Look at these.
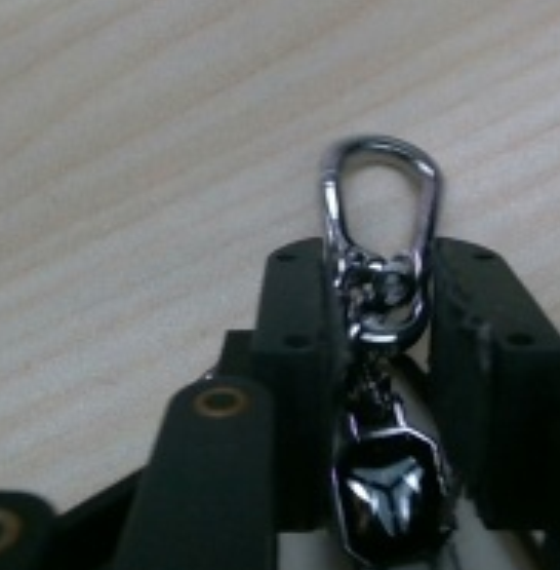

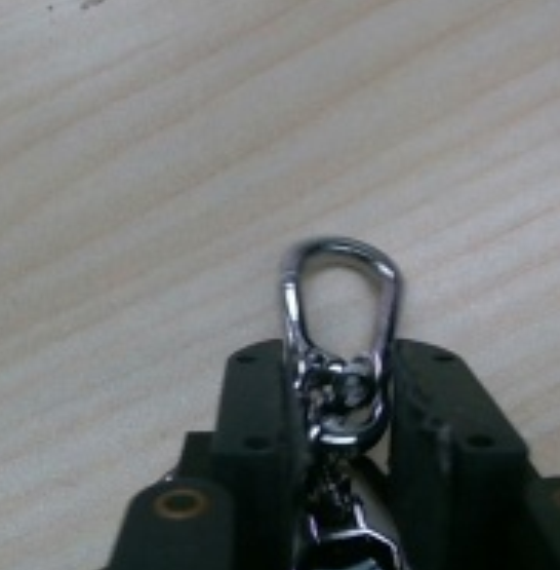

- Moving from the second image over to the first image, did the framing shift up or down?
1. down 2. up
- 1
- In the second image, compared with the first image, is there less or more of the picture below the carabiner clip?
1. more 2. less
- 2
